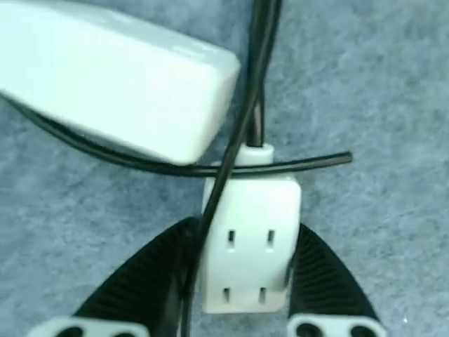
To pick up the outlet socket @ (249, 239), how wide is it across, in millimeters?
I'd estimate 29 mm.
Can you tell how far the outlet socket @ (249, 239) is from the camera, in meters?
About 0.102 m.
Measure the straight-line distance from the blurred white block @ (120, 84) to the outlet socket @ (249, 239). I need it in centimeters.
Approximately 6.0 cm.
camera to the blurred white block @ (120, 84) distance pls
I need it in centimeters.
Approximately 6.9 cm.
